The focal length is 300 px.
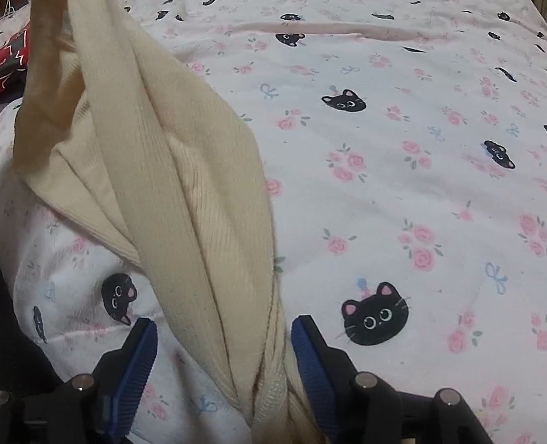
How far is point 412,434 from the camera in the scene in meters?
0.07

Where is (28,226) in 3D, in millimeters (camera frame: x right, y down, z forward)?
(-185, 0, 176)

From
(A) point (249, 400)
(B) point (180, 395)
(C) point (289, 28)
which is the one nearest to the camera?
(A) point (249, 400)

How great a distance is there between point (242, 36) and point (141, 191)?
0.796ft

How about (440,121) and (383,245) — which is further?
(440,121)

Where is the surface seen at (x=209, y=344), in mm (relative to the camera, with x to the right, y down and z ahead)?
(-25, 51, 116)

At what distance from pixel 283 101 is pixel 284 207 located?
96mm

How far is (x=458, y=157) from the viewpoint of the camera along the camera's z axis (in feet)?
0.59

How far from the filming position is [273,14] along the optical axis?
342 millimetres

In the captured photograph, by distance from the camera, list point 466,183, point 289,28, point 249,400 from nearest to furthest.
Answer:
point 249,400 → point 466,183 → point 289,28

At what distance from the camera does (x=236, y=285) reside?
125 millimetres

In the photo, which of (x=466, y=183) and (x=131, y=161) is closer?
(x=131, y=161)

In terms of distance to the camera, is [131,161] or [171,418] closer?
[131,161]

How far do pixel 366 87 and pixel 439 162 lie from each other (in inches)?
3.70

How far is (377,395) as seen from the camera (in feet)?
0.23

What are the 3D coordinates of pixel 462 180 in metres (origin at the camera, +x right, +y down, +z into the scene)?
(0.122, -0.028, 0.166)

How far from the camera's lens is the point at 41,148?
0.561 ft

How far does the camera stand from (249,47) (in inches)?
10.36

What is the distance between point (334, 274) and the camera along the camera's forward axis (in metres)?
0.14

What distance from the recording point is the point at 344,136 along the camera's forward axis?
7.43 inches

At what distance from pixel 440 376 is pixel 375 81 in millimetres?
229

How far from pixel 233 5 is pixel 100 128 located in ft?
1.35

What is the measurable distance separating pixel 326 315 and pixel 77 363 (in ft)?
0.56
